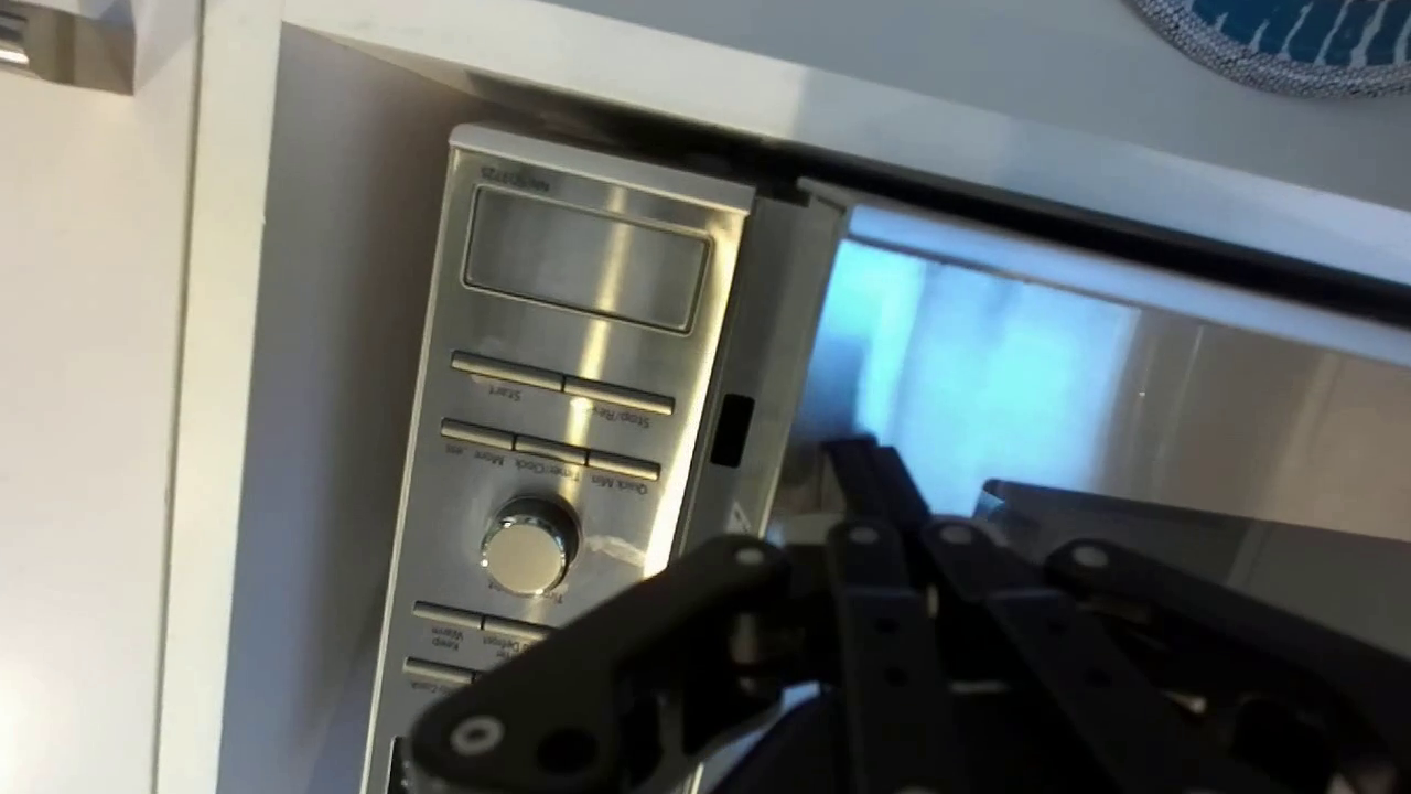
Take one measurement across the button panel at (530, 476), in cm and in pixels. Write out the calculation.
Physical size ~ 8.3 cm
Edge pixels: (407, 458), (683, 500)
Size in pixels = sqrt((683 - 407)**2 + (500 - 458)**2) = 279 px
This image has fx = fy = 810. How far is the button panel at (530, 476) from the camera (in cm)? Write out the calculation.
Depth = focal length * physical size / size in pixels = 810 * 8.3 / 279 = 24.1 cm
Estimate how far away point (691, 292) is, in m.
0.23
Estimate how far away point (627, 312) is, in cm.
23.3
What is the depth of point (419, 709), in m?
0.26
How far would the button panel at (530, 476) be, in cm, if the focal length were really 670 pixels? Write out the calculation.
Depth = focal length * physical size / size in pixels = 670 * 8.3 / 279 = 19.9 cm
